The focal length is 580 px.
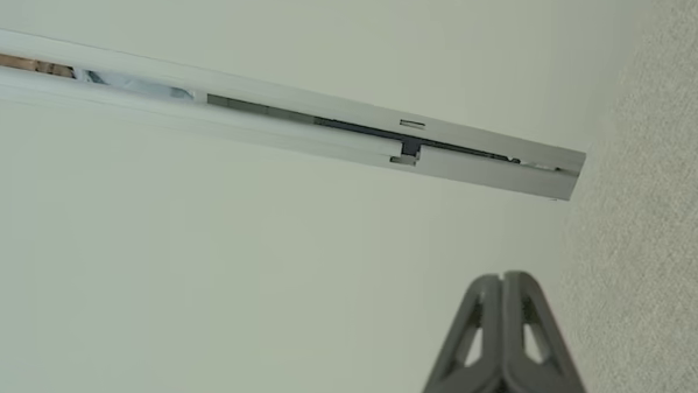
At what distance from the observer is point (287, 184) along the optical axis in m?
0.833

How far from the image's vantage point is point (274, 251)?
2.905 feet

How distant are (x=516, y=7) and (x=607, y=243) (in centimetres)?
44.6

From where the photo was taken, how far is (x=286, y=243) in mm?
877

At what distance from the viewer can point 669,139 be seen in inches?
10.29

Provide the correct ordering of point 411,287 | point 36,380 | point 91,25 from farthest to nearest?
point 36,380
point 411,287
point 91,25

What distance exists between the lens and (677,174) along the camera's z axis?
0.807 feet

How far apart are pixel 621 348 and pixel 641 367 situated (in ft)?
0.077

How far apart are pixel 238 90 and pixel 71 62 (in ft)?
0.642

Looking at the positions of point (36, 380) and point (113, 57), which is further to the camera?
point (36, 380)

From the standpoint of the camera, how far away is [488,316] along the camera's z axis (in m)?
0.090

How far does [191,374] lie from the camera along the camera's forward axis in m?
1.021

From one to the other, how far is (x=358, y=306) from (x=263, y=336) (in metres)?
0.166

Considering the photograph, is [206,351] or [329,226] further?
[206,351]

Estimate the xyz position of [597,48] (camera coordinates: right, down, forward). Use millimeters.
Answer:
(305, -186, 682)

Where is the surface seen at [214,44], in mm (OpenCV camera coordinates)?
(-154, -179, 757)

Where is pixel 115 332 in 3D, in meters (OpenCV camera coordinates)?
(-0.362, 0.220, 0.996)

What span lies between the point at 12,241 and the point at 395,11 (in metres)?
0.645

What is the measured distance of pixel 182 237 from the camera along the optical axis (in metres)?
0.896

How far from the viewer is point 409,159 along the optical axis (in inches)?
31.04

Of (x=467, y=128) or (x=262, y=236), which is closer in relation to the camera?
(x=467, y=128)

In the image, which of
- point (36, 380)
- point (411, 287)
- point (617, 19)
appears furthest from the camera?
point (36, 380)

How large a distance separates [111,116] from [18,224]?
0.238 meters
